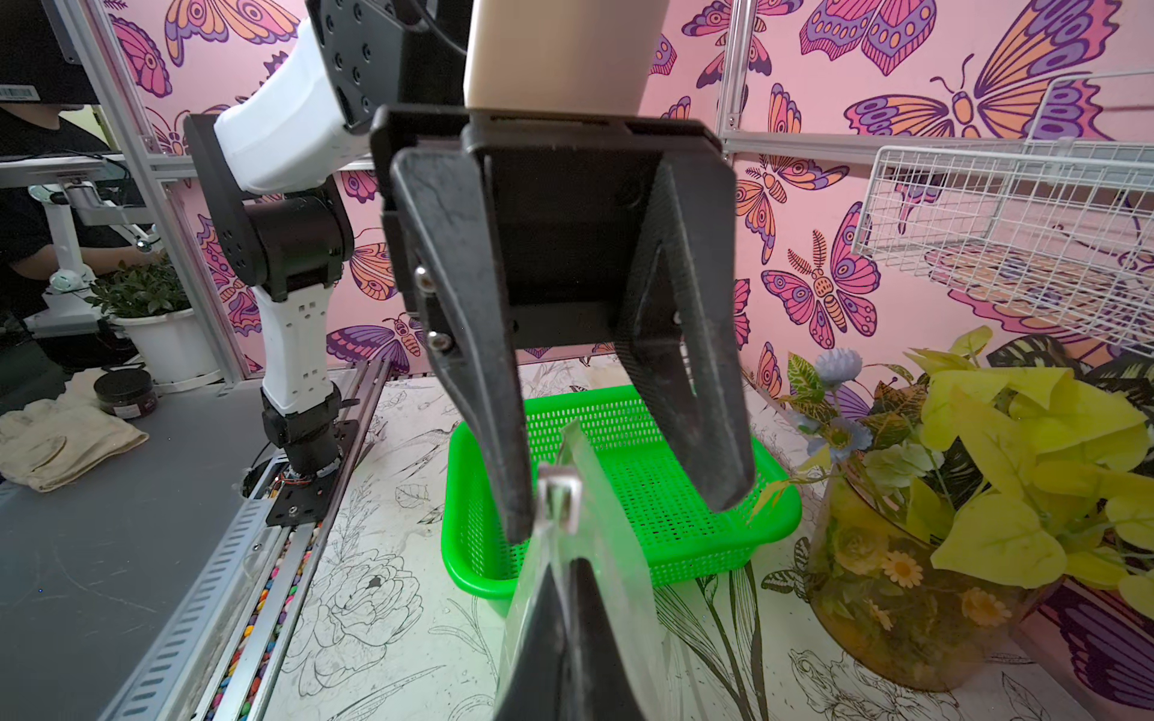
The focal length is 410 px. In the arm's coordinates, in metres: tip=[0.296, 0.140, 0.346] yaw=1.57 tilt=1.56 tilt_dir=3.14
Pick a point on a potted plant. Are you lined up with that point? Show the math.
Potted plant: at (1007, 424)
Where the gripper would land, going straight down: below the picture
Error right in the picture ≈ 0.271 m
Error up in the picture ≈ 0.144 m
Picture right, in the arm's axes = (cos(yaw), sin(yaw)) = (cos(1.57), sin(1.57)) = (0.001, 1.000)
Picture up, in the arm's axes = (-sin(yaw), cos(yaw)) = (-1.000, 0.001)
Move = error right × picture right + error up × picture up = 0.271 × (0.001, 1.000) + 0.144 × (-1.000, 0.001) = (-0.144, 0.271) m
Target = tip + move = (0.296, 0.140) + (-0.144, 0.271) = (0.152, 0.411) m
Distance to move = √((-0.144)² + 0.271²) = 0.307 m
Lined up (within 0.02 m)? 0.307 ≥ 0.02, so no
